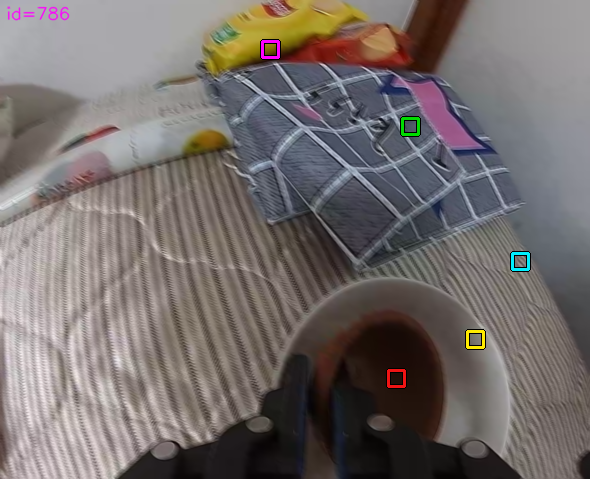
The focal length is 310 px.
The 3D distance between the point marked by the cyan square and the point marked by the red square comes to 24.1 cm.
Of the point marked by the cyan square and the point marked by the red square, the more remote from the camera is the point marked by the cyan square.
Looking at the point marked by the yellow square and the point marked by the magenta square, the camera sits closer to the point marked by the yellow square.
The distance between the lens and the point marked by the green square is 25.9 cm.
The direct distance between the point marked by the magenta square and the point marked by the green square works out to 17.0 cm.
